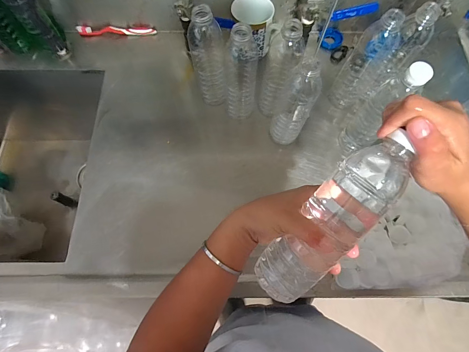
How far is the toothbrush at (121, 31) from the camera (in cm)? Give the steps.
Edges: (77, 30), (157, 30)
True size across the view ≈ 19.8 cm
Size in the image = 157 - 77 = 80 px
Focal length ≈ 260 px
Depth = focal length * true size / size in the image = 260 * 19.8 / 80 = 64.3 cm
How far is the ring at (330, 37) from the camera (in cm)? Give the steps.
Edges: (336, 28), (328, 50)
True size across the view ≈ 5.8 cm
Size in the image = sqrt((336 - 328)^2 + (50 - 28)^2) = 23 px
Depth = focal length * true size / size in the image = 260 * 5.8 / 23 = 65.6 cm
